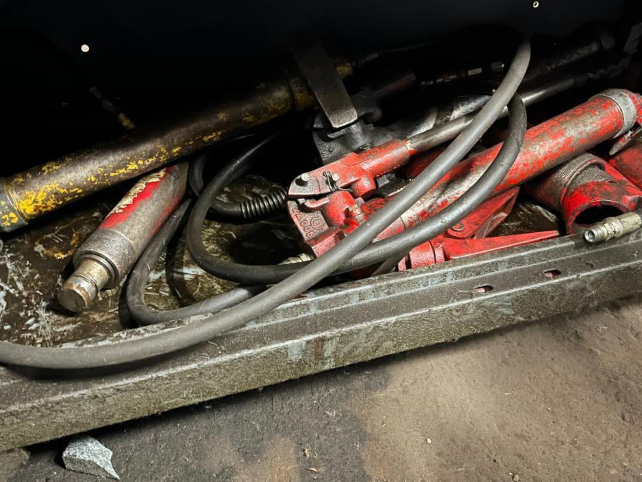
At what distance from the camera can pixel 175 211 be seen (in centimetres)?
113

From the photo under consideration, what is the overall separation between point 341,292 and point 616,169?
28.7 inches

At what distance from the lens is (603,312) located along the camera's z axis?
1.28 meters

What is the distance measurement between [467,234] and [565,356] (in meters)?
0.38

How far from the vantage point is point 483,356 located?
1.21 metres

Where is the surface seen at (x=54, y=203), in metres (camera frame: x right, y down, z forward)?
(-0.48, -0.07, 1.04)

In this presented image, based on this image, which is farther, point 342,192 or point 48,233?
point 48,233

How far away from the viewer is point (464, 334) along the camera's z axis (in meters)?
1.01

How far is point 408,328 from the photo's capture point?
947mm

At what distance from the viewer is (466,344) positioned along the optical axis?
48.5 inches

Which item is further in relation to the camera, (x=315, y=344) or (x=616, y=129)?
(x=616, y=129)

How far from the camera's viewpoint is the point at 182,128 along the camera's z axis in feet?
3.51

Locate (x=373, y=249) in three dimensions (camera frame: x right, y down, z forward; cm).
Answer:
(8, 1, 86)

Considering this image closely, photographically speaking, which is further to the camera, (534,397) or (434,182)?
(534,397)

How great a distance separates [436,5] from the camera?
54.3 inches

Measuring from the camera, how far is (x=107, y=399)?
33.4 inches

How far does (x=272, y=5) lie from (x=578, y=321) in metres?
0.97

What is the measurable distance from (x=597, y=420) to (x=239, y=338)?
0.71 metres

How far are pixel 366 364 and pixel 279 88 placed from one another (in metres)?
0.58

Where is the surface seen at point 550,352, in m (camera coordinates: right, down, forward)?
(0.48, 0.23, 1.21)

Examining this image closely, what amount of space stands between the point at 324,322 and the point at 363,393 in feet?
1.00
